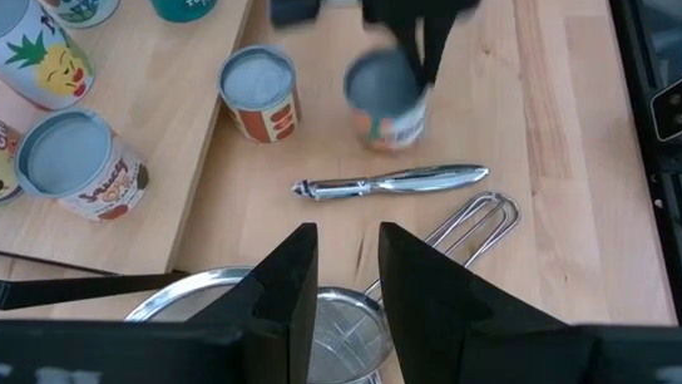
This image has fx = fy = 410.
In image terms, which way, left or right, should the gripper shift to go from the red-labelled can at (258, 75) over to the shiny metal utensil at (425, 180)?
Answer:
Right.
Does a tool sliding straight from the shiny metal utensil at (425, 180) to the red-labelled can at (258, 75) move toward the image's right edge?
Answer:
No.
A scanner reads this picture one horizontal line at a time, beginning with the bottom line. Which of the red-labelled can at (258, 75) or the shiny metal utensil at (425, 180) does it reach first?
Answer:
The shiny metal utensil.
Suppose the photo is turned upside down. Does the shiny metal utensil at (425, 180) end up nearer the top than the red-labelled can at (258, 75)?
Answer:
Yes.
